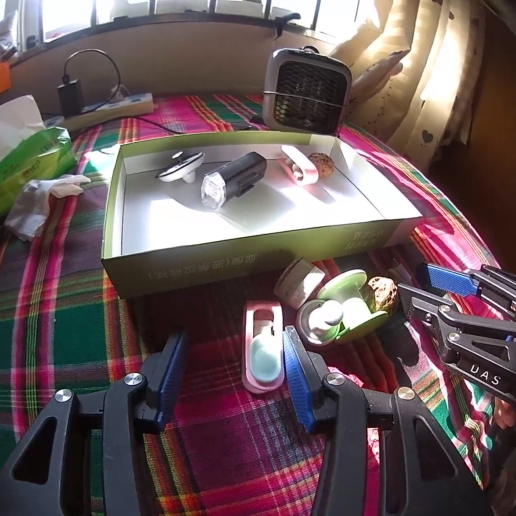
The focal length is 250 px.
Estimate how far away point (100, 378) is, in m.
0.107
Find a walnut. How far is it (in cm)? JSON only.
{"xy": [322, 163], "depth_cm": 22.3}
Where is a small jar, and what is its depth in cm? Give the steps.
Position in the image: (299, 282)
Edge pixels: (283, 271), (311, 293)
Apparent span = √((311 − 283)² + (293 − 271)²) = 36 px
Real span ≈ 1.9 cm
Distance = focal length × real span / apparent span = 250 × 1.9 / 36 = 13.2 cm
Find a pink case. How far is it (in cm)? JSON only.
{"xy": [264, 353], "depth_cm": 11.4}
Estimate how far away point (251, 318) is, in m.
0.123
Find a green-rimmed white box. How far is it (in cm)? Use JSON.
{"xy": [234, 254], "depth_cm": 12.9}
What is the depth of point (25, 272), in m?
0.140
